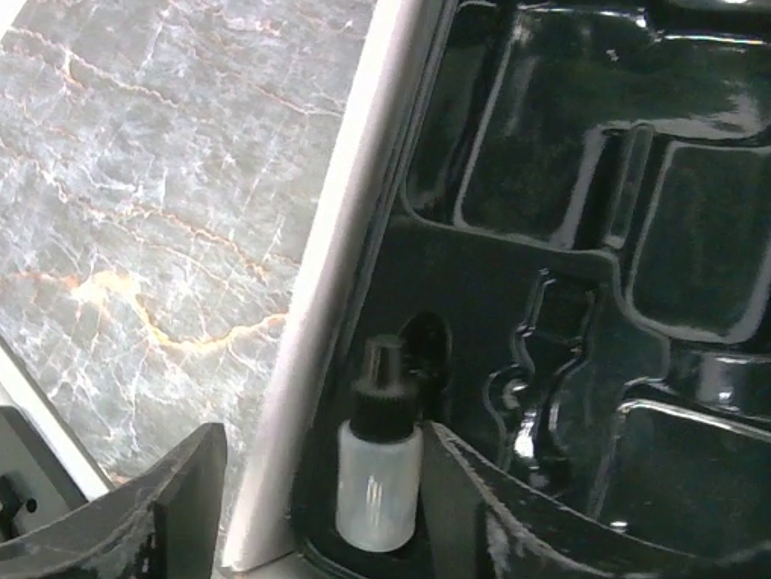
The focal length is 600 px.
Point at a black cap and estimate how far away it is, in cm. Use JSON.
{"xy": [383, 393], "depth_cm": 14.8}
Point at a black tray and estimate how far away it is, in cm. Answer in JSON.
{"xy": [593, 262], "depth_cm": 14.4}
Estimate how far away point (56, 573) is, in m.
0.063
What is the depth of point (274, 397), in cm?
15.6
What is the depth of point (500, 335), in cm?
14.7
